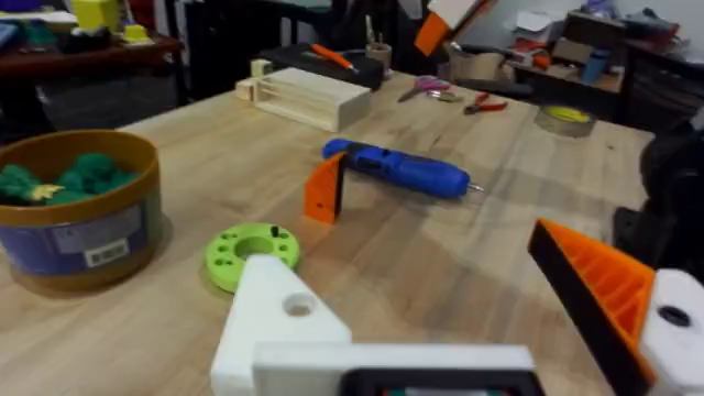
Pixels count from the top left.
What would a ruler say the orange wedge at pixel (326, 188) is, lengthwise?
Estimated 7.5 centimeters.

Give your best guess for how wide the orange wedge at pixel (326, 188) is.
Roughly 4.3 centimeters.

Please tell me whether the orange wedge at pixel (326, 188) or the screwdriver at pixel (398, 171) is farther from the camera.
The screwdriver.

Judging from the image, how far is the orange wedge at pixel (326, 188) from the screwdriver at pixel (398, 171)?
Straight line: 12.6 centimeters.

